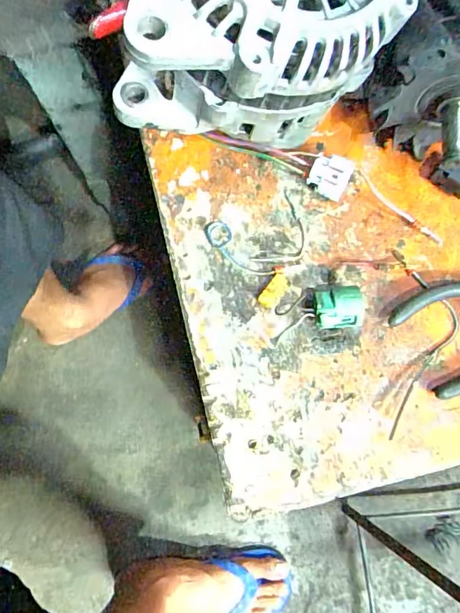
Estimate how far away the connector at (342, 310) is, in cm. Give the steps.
Opposite edges: (314, 307), (365, 307)
Real size ~ 3.3 cm
Size in the image = 365 - 314 = 51 px
Focal length ~ 460 px
Depth = focal length * real size / size in the image = 460 * 3.3 / 51 = 29.8 cm
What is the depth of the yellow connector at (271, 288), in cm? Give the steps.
Opposite edges: (285, 275), (263, 307)
Real size ~ 2.6 cm
Size in the image = sqrt((285 - 263)**2 + (307 - 275)**2) = 39 px
Depth = focal length * real size / size in the image = 460 * 2.6 / 39 = 30.7 cm
